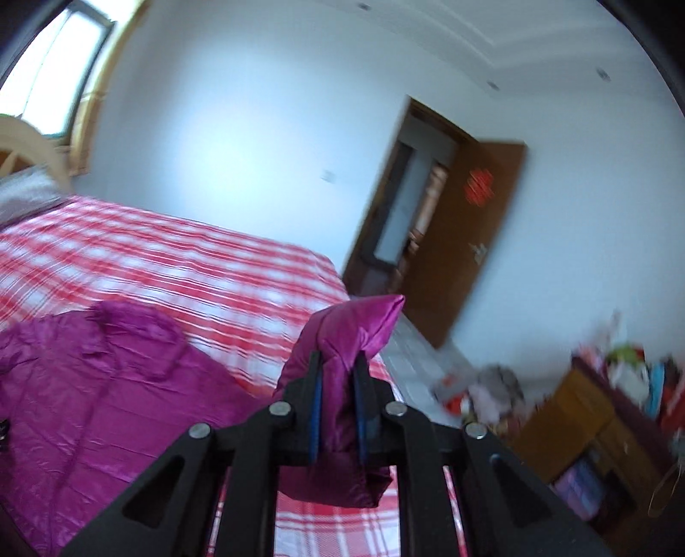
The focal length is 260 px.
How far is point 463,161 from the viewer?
2.19 meters

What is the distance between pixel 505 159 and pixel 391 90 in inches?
45.88

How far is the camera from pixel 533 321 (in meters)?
1.40

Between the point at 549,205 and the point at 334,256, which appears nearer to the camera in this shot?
the point at 549,205

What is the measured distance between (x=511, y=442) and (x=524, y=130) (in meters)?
2.37

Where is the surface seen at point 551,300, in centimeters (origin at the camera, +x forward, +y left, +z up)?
(129.0, -142.4, -5.7)

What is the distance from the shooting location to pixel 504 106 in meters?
1.69

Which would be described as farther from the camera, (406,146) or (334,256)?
(406,146)

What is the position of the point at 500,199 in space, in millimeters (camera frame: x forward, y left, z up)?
(1737, -1353, 749)

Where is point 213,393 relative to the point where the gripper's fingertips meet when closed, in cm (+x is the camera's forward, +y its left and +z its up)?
(23.5, 19.2, -12.4)

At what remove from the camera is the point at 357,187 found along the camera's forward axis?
7.057ft

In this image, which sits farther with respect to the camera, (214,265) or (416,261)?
(416,261)

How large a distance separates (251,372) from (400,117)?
2.37 metres

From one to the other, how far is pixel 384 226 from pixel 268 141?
2.40 metres

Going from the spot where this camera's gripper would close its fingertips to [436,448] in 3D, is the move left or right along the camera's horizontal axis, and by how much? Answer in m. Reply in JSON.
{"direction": "right", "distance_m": 0.025}

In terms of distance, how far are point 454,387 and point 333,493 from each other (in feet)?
5.46

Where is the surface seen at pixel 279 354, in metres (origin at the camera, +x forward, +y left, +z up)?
(0.549, 0.118, -0.136)

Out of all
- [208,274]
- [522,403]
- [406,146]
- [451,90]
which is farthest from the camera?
[406,146]

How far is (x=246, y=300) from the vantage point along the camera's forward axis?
0.71 meters

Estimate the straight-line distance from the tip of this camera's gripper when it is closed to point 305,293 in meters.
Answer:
0.76

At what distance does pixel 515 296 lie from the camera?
1.59 meters

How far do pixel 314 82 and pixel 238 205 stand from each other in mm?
1243

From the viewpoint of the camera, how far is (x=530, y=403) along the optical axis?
119.2 cm

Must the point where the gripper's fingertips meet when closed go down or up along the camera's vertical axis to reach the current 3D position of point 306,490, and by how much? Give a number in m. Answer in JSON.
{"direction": "down", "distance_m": 0.042}

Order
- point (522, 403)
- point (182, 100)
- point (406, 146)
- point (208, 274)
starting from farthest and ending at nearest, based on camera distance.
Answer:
point (406, 146) → point (182, 100) → point (522, 403) → point (208, 274)

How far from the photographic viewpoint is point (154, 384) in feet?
1.06

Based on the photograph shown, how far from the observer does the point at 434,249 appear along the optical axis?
2.49 meters
